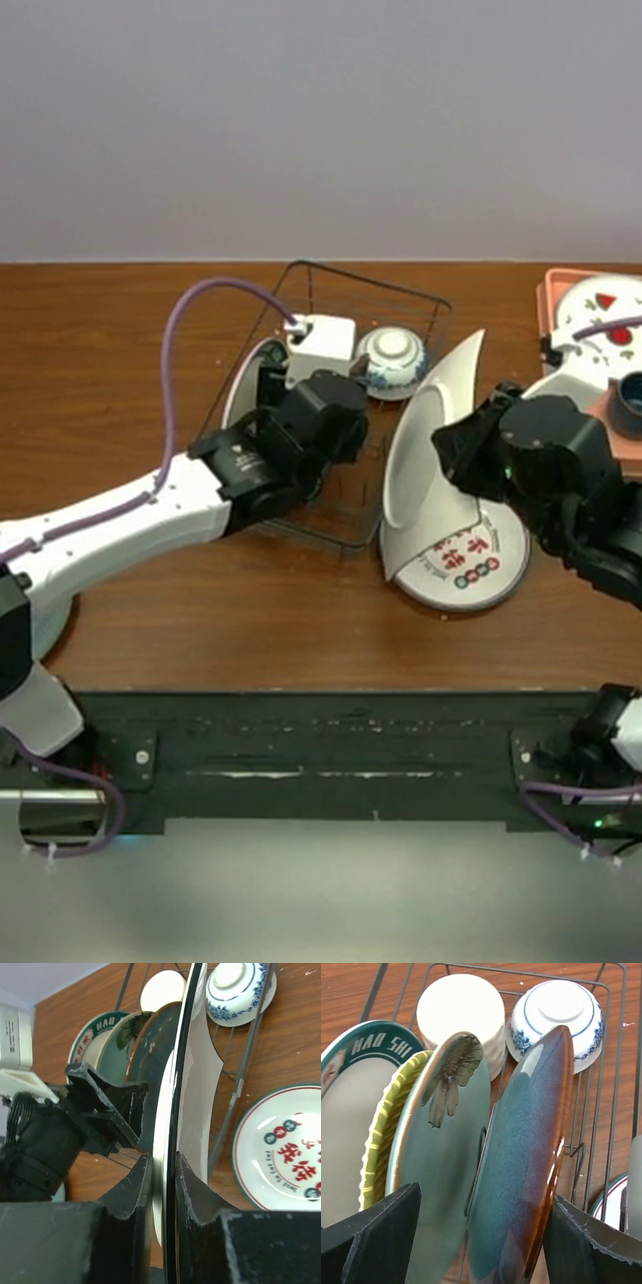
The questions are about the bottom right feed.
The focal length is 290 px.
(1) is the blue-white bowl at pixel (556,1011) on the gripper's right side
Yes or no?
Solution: Yes
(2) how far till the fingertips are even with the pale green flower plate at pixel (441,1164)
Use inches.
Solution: 2.2 inches
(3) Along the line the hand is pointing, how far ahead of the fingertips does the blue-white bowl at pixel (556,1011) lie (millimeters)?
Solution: 216 millimeters
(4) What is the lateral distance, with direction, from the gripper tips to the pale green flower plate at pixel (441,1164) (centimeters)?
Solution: 3.2 centimeters left
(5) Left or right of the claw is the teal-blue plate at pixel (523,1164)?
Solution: Right
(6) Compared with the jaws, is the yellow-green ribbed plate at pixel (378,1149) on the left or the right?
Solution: Left
